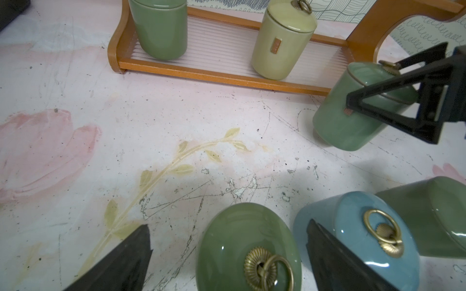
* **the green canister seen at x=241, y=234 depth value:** 11.2 cm
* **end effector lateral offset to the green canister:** right by 0.8 cm
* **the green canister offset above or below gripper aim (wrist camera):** down by 1.6 cm
